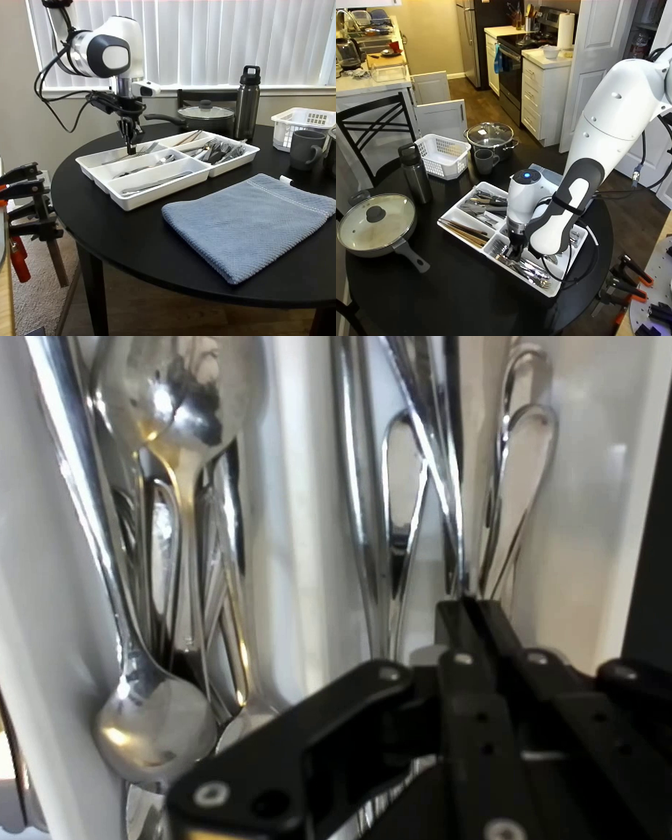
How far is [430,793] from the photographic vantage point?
0.09 meters

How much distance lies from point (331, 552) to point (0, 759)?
163 mm

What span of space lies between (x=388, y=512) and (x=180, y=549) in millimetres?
74

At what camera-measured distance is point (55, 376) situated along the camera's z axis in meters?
0.17

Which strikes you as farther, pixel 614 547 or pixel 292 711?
pixel 614 547

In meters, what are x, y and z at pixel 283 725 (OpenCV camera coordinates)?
(-0.010, 0.026, 0.104)

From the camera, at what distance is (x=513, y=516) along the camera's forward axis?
18.7 centimetres

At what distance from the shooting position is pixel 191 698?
0.21 metres

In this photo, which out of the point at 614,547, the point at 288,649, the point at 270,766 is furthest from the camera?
the point at 288,649

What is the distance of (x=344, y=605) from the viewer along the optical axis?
0.19 m

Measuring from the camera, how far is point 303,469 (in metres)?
0.15

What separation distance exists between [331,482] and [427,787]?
10.9 cm

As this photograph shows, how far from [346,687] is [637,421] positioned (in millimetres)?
110

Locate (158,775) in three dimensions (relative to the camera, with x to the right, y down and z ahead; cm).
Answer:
(-6.9, 7.4, 21.4)

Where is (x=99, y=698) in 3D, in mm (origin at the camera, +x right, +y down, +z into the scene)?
(-89, 42, 210)

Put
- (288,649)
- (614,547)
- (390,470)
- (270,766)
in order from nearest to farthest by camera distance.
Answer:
(270,766) → (614,547) → (390,470) → (288,649)

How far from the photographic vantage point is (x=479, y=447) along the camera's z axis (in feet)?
0.58

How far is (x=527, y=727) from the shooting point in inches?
4.90

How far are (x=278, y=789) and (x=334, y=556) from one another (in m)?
0.10

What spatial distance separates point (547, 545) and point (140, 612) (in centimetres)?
15.0

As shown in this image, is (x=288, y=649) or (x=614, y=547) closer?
(x=614, y=547)

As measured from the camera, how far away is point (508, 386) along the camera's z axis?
17.3cm
